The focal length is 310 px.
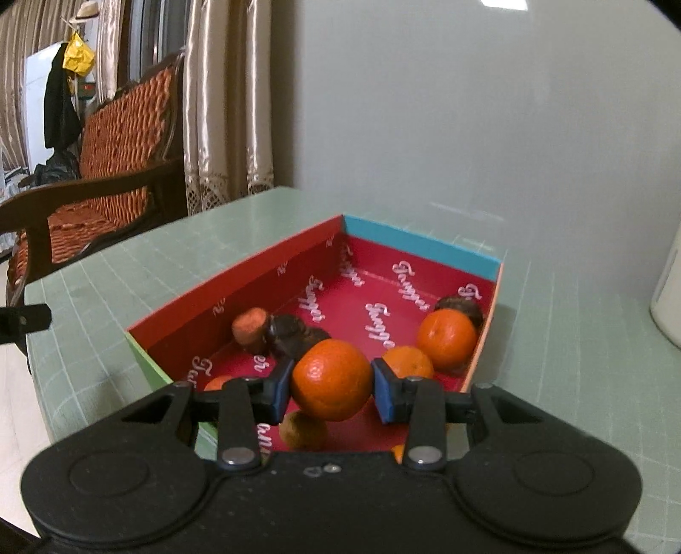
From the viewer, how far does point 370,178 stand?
0.58 m

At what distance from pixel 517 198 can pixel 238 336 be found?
0.44 m

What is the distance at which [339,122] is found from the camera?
0.57 meters

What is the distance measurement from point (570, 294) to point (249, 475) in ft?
1.34

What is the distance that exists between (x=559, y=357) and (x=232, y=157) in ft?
2.26

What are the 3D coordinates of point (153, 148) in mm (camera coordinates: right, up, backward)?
(-481, 377, -692)

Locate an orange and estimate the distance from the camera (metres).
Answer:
(331, 379), 0.111 metres

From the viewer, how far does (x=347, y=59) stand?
0.49m

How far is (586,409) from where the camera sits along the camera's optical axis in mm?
172

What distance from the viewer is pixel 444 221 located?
20.33 inches

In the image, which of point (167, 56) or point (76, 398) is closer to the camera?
point (76, 398)

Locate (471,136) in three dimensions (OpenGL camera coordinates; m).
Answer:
(0.220, 0.241, -0.426)

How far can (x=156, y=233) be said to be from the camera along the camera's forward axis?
421 millimetres

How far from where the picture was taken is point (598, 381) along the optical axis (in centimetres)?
19.4

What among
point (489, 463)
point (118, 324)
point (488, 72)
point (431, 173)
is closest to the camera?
point (489, 463)

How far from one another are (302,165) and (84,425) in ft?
2.12

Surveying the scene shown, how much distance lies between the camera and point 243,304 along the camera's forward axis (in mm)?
234

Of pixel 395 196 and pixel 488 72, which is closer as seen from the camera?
pixel 488 72
